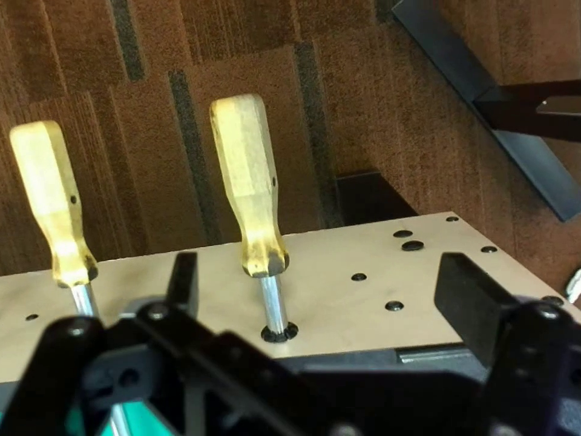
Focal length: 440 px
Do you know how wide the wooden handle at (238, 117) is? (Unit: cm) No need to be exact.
3

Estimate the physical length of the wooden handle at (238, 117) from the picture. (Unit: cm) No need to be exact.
13

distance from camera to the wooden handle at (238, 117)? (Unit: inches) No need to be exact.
11

